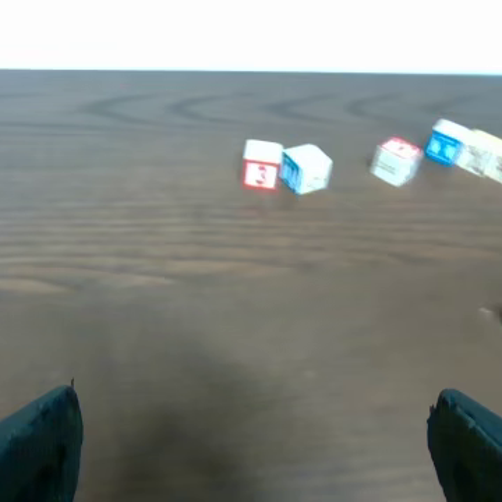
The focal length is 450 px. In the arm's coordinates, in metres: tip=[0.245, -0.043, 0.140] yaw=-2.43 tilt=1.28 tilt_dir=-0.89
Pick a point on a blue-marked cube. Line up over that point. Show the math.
Blue-marked cube: pixel (446, 141)
Spot straight below the gripper: below the image
Offset right in the image ≈ 0.200 m
Offset up in the image ≈ 0.354 m
Image right, in the arm's axes = (cos(yaw), sin(yaw)) = (cos(-2.43), sin(-2.43)) = (-0.757, -0.653)
Image up, in the arm's axes = (-sin(yaw), cos(yaw)) = (0.653, -0.757)
Move = offset right × image right + offset up × image up = 0.200 × (-0.757, -0.653) + 0.354 × (0.653, -0.757) = (0.080, -0.399) m
New position = tip + move = (0.245, -0.043) + (0.080, -0.399) = (0.325, -0.442) m
Length of the move = √(0.080² + (-0.399)²) = 0.407 m
Lined up before the move (within 0.02 m)? 0.407 ≥ 0.02, so no
